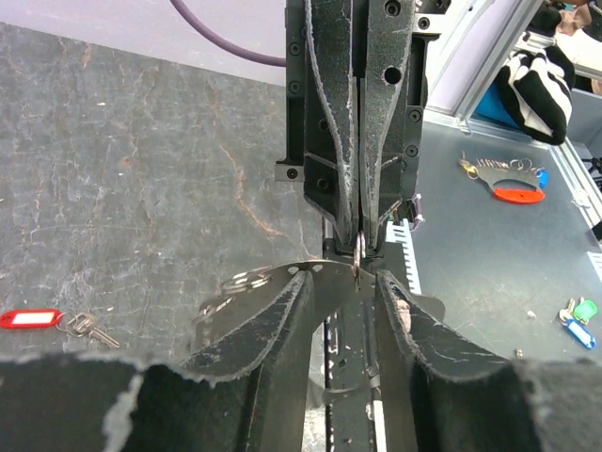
The red-tagged key, relative to the gripper: left side or right side? -> Looks like left.
find the forward offset of the red-tagged key from the fingertips along the approach axis
Answer in cm. No need to be exact. -> The red-tagged key is 9 cm ahead.
